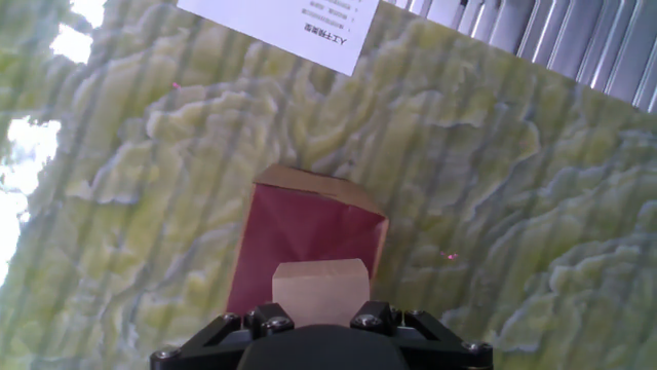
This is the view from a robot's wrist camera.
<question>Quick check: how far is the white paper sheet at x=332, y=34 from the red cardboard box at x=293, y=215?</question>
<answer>roughly 0.283 metres</answer>
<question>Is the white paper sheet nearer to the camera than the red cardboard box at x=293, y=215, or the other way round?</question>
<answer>That's the red cardboard box.</answer>
